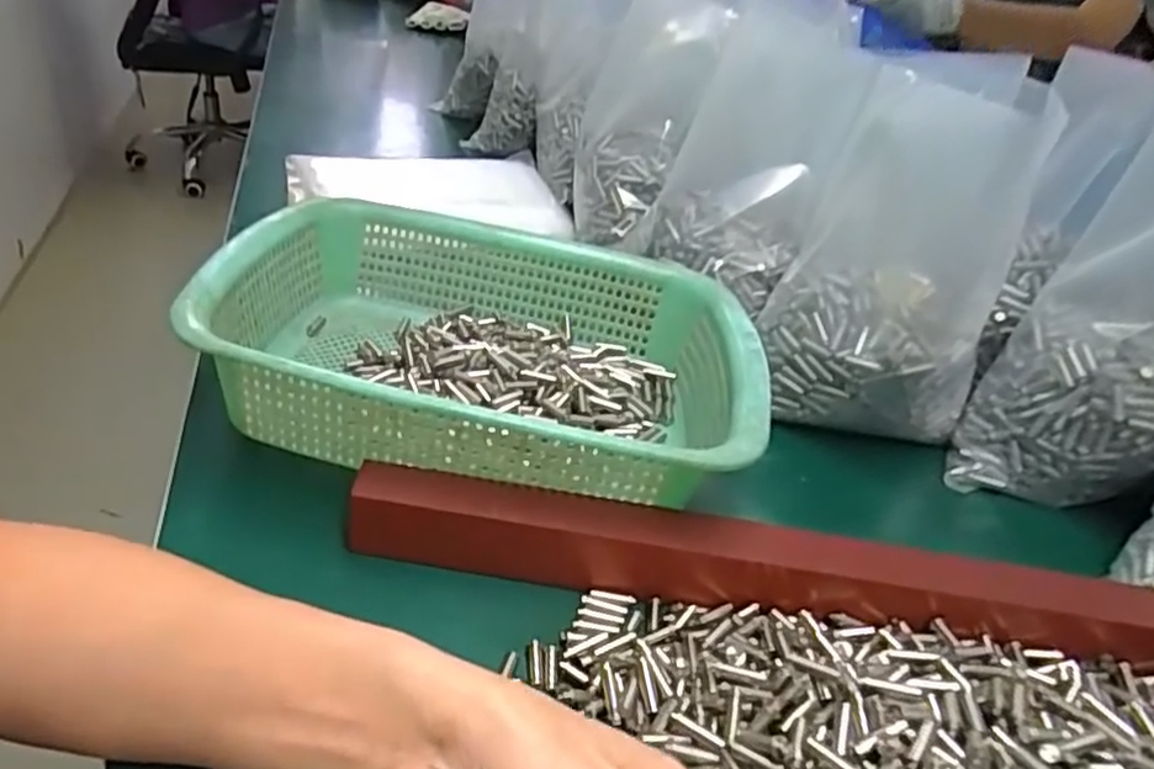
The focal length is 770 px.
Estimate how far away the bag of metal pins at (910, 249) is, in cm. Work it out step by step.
Endpoints: (971, 57), (838, 431)
True span: about 24.3 cm
Span in pixels = sqrt((971 - 838)^2 + (431 - 57)^2) = 397 px
Depth = focal length * true span / span in pixels = 770 * 24.3 / 397 = 47.1 cm
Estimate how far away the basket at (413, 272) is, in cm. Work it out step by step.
Endpoints: (171, 305), (770, 414)
True span: about 35.8 cm
Span in pixels = sqrt((770 - 171)^2 + (414 - 305)^2) = 609 px
Depth = focal length * true span / span in pixels = 770 * 35.8 / 609 = 45.3 cm
